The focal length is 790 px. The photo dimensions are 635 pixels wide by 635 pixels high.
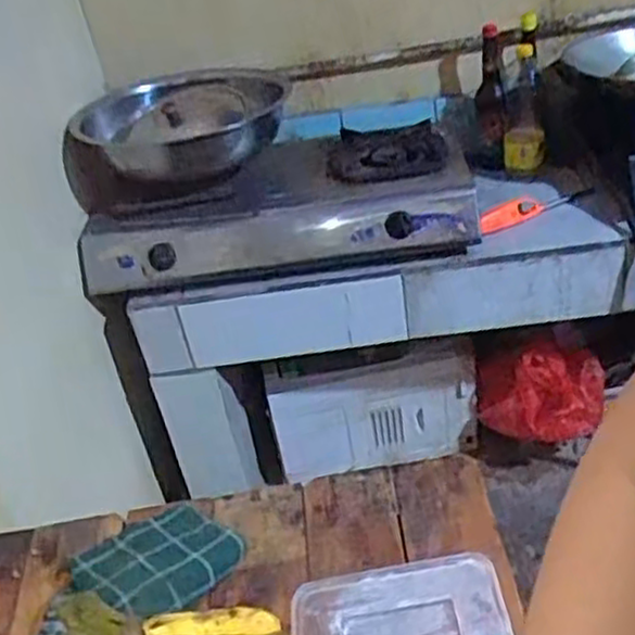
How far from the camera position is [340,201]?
140.4cm

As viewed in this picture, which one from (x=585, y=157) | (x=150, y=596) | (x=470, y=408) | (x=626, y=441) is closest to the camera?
(x=626, y=441)

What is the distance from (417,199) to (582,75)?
1.681 feet

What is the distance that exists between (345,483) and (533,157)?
41.95 inches

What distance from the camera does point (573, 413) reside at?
1561mm

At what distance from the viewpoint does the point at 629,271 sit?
1.389m

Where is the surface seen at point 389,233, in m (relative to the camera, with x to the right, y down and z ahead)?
(0.127, -0.147, 1.386)

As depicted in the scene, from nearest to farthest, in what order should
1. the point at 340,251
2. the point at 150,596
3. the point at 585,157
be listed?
the point at 150,596
the point at 340,251
the point at 585,157

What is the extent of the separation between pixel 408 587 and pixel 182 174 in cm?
93.6

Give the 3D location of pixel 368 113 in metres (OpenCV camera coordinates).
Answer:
(0.113, -0.444, 1.728)

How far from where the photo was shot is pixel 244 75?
1518 mm

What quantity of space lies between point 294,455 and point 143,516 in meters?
0.987

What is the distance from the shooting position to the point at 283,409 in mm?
1658

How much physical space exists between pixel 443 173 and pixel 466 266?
18.1 centimetres

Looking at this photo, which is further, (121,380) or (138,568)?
(121,380)

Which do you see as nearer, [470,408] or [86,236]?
[86,236]

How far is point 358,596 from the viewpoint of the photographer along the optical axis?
64.4 cm

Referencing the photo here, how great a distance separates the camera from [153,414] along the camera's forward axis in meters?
1.510

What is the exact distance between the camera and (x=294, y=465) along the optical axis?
174.3 cm

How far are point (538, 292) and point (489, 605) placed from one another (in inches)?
35.31

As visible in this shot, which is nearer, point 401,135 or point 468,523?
point 468,523

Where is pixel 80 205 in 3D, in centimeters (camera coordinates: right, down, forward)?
(-41.3, -19.5, 142.4)

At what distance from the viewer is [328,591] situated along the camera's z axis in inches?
25.70
